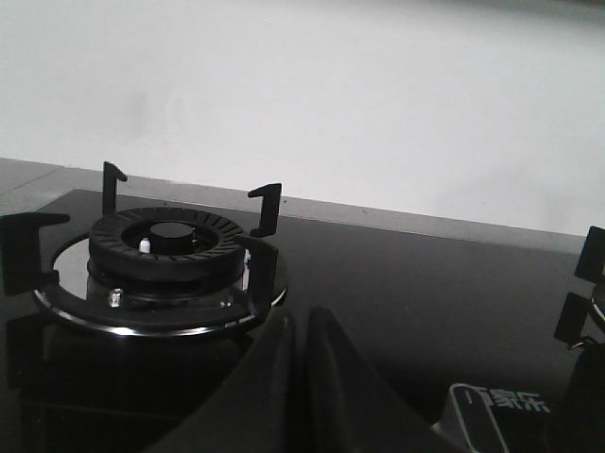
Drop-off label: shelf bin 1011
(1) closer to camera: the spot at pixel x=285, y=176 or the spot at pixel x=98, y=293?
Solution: the spot at pixel x=98, y=293
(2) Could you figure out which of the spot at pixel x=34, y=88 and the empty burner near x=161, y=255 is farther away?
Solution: the spot at pixel x=34, y=88
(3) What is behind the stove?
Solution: There is a plain, pale wall behind it.
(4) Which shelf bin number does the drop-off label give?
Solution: The label gives shelf bin 1011.
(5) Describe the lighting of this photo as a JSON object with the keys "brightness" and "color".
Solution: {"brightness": "dim", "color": "nearly colourless, mostly greys and black"}
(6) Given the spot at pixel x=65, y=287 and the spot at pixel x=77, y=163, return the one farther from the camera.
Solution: the spot at pixel x=77, y=163
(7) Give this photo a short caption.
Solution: Black gas stove with nothing cooking
